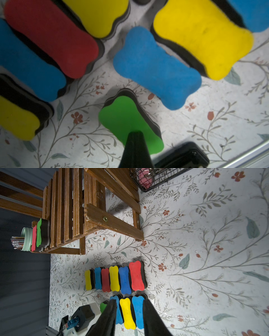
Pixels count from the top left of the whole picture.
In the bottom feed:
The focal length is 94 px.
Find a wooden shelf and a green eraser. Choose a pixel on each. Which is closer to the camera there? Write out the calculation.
Wooden shelf: pixel (69, 211), depth ~ 20.9 cm
Green eraser: pixel (39, 232), depth ~ 25.3 cm
Comparison: 20.9 < 25.3
Closer to the camera: wooden shelf
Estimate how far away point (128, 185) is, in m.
0.24
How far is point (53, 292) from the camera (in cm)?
57.5
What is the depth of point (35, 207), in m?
0.32
